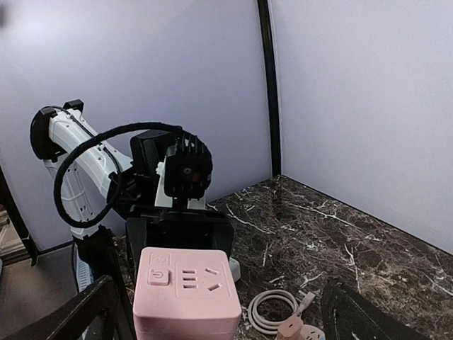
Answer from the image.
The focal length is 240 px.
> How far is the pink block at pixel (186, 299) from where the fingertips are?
It's 0.037 m.
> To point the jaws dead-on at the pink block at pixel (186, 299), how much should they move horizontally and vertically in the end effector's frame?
Move the gripper 0.019 m to the left and 0.028 m down.
